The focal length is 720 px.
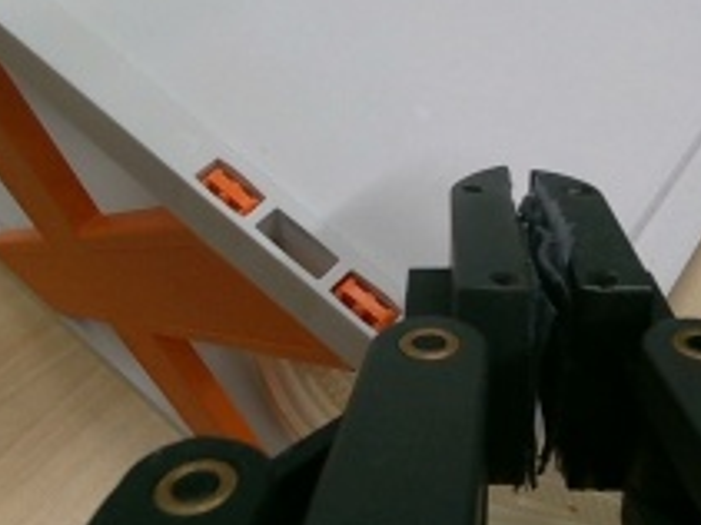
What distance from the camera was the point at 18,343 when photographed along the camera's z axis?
0.885ft

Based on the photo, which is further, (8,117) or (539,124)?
(8,117)

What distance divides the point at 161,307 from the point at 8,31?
69 mm

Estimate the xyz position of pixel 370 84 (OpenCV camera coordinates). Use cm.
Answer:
(0.4, -3.1, 12.6)

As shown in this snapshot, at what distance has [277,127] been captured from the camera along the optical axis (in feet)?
0.391

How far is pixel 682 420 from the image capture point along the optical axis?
0.198 ft

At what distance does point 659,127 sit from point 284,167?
7.2 cm

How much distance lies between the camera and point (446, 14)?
0.449 feet

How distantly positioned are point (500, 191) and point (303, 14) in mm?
58

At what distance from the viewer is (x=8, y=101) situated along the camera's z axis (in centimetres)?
15.2

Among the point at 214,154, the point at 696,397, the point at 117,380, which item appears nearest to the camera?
the point at 696,397

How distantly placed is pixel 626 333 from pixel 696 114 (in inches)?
3.18

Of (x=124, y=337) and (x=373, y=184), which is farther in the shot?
(x=124, y=337)

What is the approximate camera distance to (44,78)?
0.119 meters

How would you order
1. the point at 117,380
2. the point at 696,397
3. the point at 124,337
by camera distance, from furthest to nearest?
the point at 117,380 → the point at 124,337 → the point at 696,397

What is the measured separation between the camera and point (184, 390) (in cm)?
20.8

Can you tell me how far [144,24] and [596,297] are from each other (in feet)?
0.296

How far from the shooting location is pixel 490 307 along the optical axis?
0.075 m

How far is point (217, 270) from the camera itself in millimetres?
129

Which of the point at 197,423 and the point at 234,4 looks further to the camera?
the point at 197,423

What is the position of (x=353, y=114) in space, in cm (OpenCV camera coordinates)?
(0.1, -2.5, 12.3)

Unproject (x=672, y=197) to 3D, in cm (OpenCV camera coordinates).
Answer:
(5.8, -1.1, 12.2)

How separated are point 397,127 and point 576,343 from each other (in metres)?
0.059
